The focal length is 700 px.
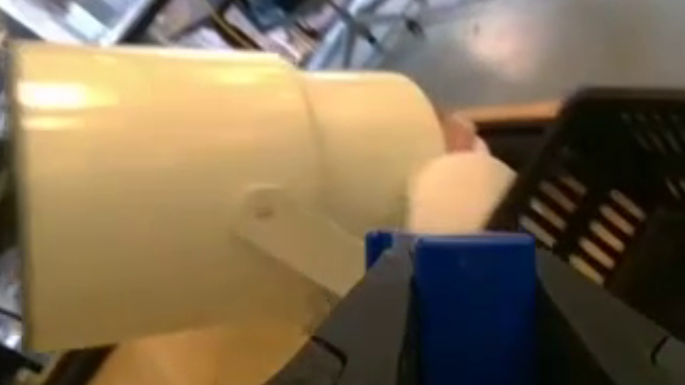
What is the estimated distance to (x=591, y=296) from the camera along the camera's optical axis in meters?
0.084

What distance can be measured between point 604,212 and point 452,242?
0.160 metres

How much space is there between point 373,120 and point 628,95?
3.61 inches

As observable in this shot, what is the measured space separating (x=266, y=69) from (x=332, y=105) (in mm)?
27

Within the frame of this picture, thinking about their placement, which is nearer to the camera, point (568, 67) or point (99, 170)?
point (99, 170)

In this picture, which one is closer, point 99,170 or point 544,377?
point 544,377

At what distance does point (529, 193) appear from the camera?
0.721 feet

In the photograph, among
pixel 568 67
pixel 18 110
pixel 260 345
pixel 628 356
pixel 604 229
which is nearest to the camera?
pixel 628 356

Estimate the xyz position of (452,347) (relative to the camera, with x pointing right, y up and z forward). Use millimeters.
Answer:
(14, -19, 84)

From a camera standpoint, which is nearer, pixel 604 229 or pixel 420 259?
pixel 420 259

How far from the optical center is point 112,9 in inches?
138.02

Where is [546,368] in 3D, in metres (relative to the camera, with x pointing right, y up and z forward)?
(0.025, -0.021, 0.083)

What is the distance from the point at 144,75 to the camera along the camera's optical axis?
224mm

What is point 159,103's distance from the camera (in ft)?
0.721

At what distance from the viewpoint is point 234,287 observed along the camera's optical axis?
0.235 meters

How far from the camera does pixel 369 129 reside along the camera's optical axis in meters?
0.251

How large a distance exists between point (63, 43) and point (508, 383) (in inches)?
7.63

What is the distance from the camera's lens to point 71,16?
3.438 metres

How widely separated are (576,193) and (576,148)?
15 mm

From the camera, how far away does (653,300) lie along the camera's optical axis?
0.218 m

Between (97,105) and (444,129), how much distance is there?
127 mm

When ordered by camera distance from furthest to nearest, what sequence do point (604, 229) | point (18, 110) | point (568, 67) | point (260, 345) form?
1. point (568, 67)
2. point (260, 345)
3. point (604, 229)
4. point (18, 110)

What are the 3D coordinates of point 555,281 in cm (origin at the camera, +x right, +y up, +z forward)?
(2.8, -1.2, 8.9)
